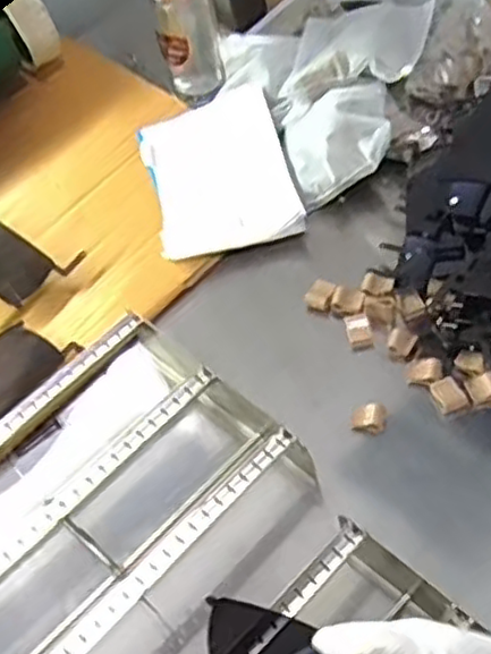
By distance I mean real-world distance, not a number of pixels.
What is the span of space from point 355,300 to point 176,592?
288mm

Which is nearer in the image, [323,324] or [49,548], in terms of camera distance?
[49,548]

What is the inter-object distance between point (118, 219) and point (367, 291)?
25.8cm

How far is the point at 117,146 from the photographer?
0.81 meters

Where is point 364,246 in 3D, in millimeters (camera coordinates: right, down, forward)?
(121, -80, 770)

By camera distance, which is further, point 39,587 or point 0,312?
point 0,312

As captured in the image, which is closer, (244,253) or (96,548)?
(96,548)

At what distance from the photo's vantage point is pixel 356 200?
0.78 metres

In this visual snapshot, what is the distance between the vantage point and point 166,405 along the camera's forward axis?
57.8cm

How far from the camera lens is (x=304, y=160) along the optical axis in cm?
73.0

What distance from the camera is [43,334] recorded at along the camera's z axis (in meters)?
0.69

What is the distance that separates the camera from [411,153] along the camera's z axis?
2.441 ft

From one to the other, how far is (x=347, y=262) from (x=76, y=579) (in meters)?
0.39

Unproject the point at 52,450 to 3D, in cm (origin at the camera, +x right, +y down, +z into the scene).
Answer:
(-16.4, 10.7, 65.7)

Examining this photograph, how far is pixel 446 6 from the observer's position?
789 millimetres

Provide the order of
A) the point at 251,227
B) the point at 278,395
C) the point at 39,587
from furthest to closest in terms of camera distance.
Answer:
the point at 251,227 → the point at 278,395 → the point at 39,587

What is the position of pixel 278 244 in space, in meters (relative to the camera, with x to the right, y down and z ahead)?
(0.033, -0.079, 0.744)

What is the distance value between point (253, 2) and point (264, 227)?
1.119ft

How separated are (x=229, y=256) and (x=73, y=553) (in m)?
0.31

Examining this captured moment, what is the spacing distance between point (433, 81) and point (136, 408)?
41.7cm

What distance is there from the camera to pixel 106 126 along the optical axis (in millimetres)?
826

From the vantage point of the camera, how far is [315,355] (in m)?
0.67

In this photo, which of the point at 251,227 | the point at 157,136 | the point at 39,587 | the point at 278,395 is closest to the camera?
the point at 39,587
